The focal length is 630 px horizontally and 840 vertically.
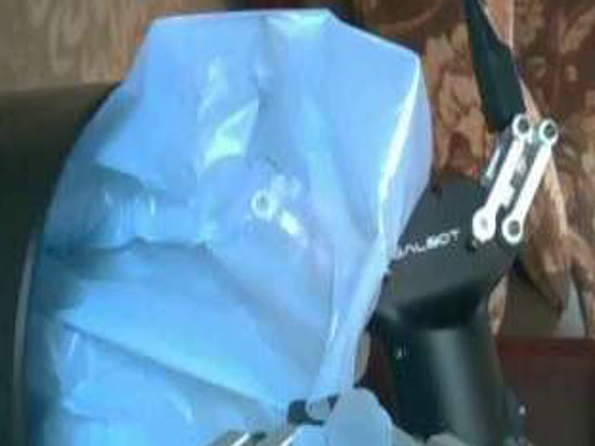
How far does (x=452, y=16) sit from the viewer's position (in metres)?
0.855

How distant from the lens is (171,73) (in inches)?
10.67

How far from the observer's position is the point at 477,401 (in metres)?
0.273

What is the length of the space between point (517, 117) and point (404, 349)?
0.099m

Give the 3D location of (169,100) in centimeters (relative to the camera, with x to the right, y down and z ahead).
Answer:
(-5.6, -4.0, 27.0)

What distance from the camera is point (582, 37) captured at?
5.057 ft

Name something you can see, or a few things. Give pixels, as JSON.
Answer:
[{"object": "bag", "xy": [232, 242]}]

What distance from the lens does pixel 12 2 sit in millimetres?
589

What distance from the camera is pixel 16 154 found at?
11.14 inches

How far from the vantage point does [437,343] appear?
275mm

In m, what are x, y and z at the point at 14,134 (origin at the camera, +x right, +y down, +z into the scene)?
(-0.134, -0.031, 0.291)

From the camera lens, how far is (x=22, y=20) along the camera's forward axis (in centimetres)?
60.1
